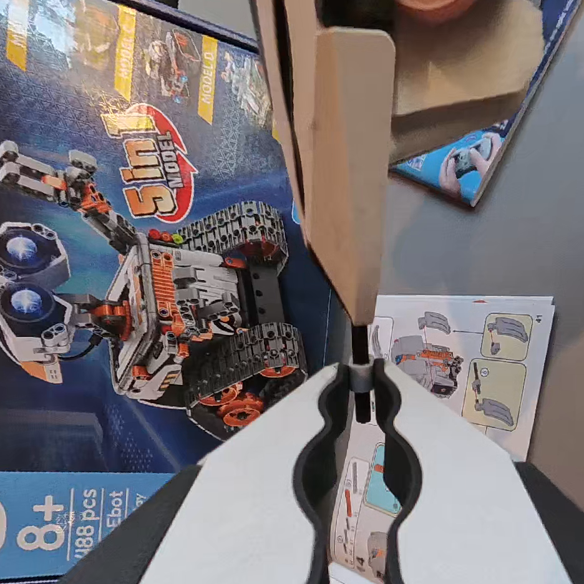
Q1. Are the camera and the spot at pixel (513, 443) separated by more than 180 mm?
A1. Yes

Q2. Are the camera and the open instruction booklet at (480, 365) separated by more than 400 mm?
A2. No

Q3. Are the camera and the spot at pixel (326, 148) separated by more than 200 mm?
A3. No

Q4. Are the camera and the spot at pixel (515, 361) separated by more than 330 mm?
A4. No

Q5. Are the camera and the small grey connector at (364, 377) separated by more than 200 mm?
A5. No

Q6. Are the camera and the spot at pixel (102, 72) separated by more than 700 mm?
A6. No

